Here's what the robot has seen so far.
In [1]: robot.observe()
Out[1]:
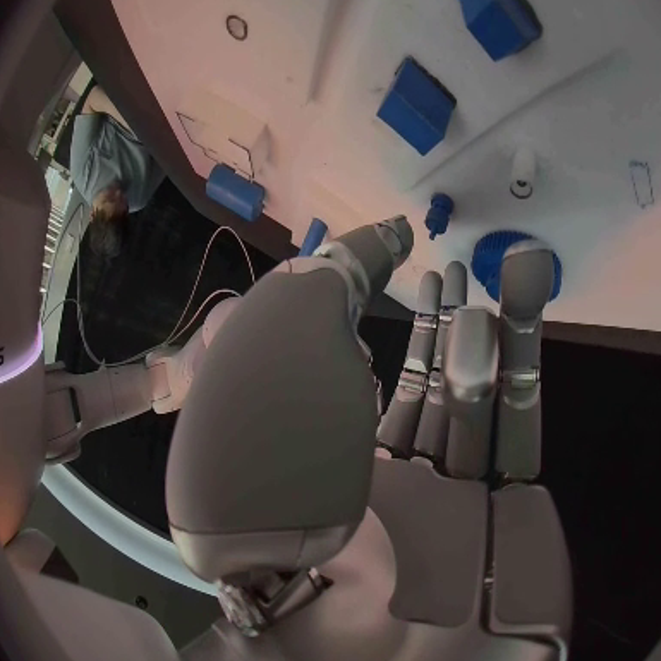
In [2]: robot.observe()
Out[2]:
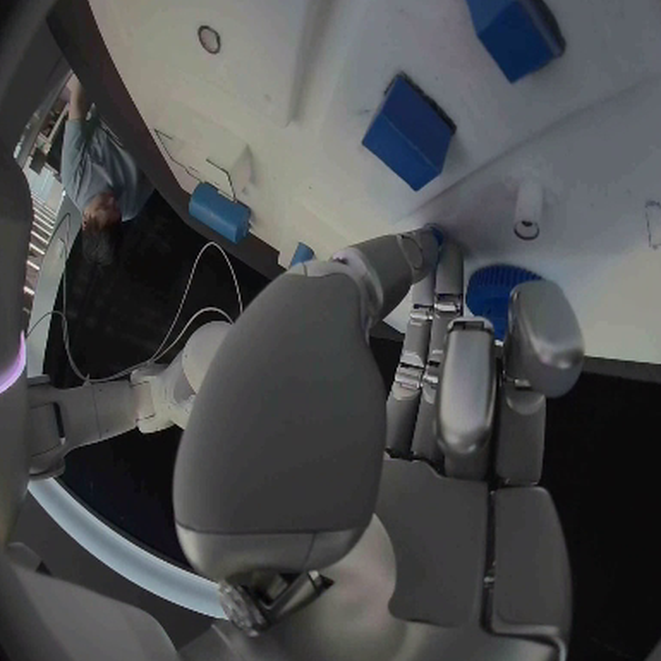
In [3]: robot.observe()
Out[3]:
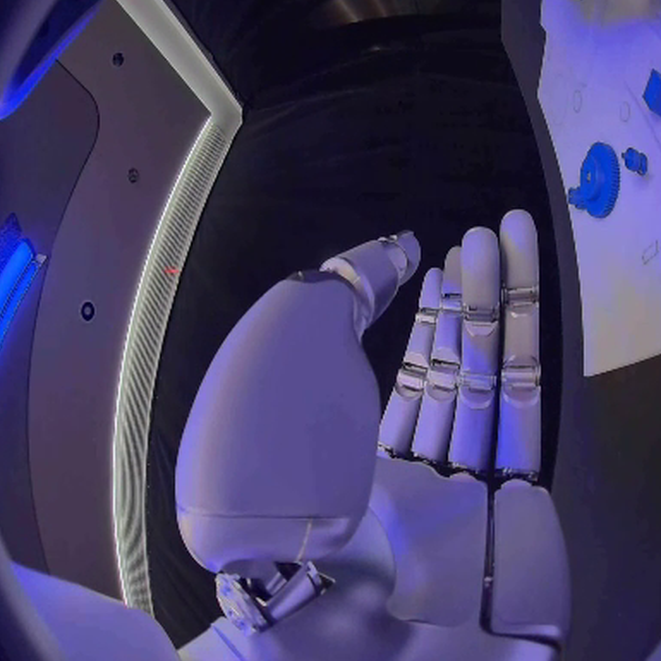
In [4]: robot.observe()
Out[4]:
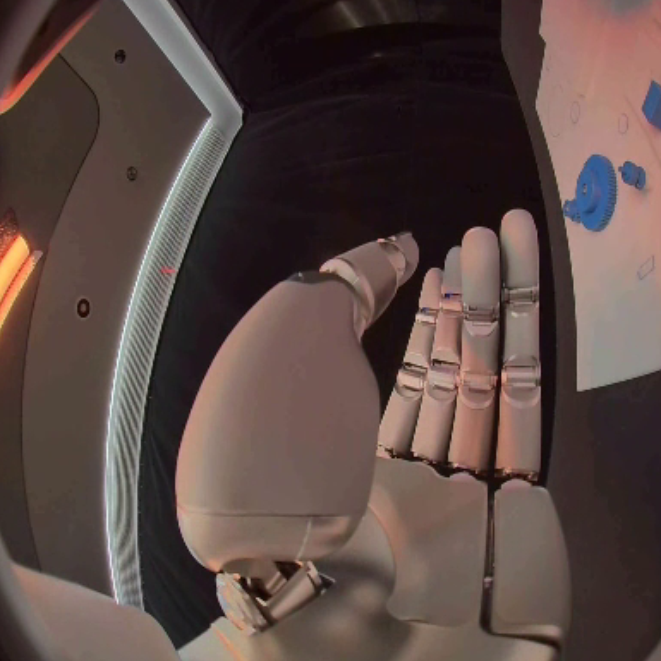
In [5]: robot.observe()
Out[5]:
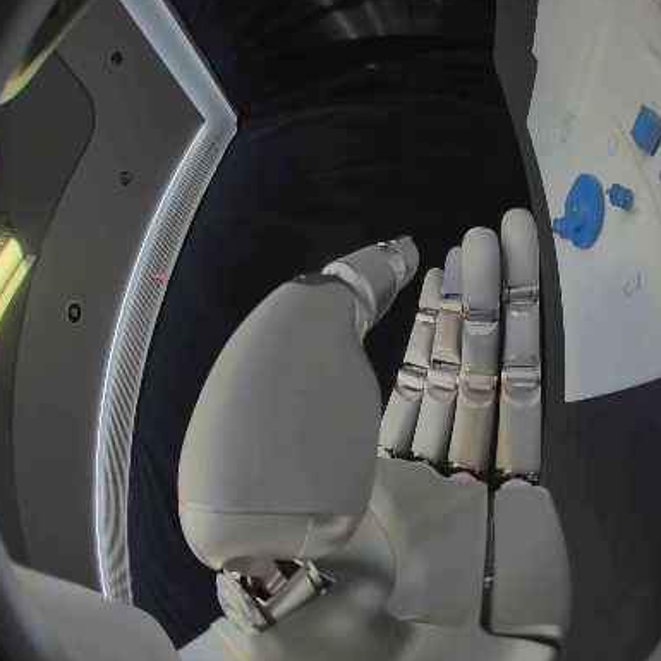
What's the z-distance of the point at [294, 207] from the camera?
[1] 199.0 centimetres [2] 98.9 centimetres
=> 2
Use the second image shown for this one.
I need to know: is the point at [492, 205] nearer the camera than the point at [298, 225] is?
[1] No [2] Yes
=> 2
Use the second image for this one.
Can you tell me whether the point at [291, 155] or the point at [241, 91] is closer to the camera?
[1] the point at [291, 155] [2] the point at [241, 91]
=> 2
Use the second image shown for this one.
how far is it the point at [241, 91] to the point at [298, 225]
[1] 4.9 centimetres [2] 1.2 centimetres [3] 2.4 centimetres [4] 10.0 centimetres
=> 4
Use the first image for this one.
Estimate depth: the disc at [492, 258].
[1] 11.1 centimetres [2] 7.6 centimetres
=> 1
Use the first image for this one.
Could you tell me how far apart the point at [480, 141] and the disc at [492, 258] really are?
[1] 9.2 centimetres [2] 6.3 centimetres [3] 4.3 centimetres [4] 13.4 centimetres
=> 2
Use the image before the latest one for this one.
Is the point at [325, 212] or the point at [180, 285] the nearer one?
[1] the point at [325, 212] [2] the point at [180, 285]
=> 1
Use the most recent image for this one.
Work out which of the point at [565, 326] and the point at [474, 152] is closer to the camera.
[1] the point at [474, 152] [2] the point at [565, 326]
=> 2
